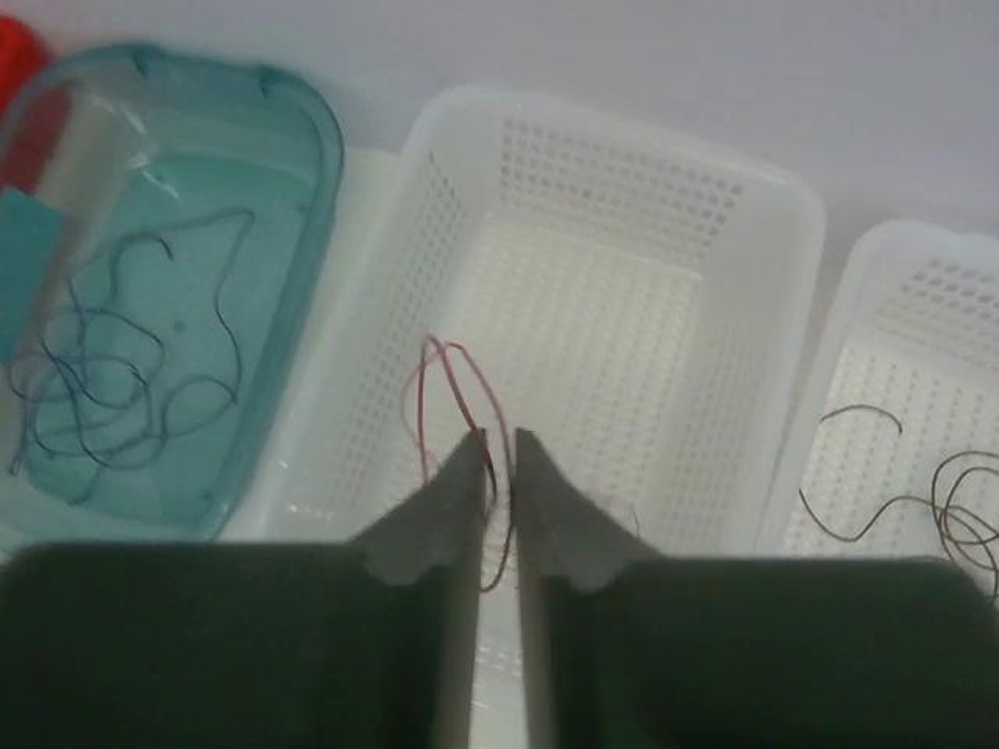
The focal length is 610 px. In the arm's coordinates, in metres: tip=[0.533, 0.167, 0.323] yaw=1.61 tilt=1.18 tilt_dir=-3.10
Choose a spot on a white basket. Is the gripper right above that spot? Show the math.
White basket: pixel (626, 149)
Spot straight below the gripper: (510, 527)
Offset right in the image ≈ 0.079 m
Offset up in the image ≈ 0.236 m
Image right, in the arm's axes = (cos(yaw), sin(yaw)) = (cos(1.61), sin(1.61)) = (-0.039, 0.999)
Image up, in the arm's axes = (-sin(yaw), cos(yaw)) = (-0.999, -0.039)
Move = offset right · image right + offset up · image up = 0.079 · (-0.039, 0.999) + 0.236 · (-0.999, -0.039) = (-0.239, 0.070) m
Goal = tip + move = (0.533, 0.167) + (-0.239, 0.070) = (0.294, 0.237) m
Distance to move = √((-0.239)² + 0.070²) = 0.249 m
Lined up (within 0.02 m)? 0.249 ≥ 0.02, so no
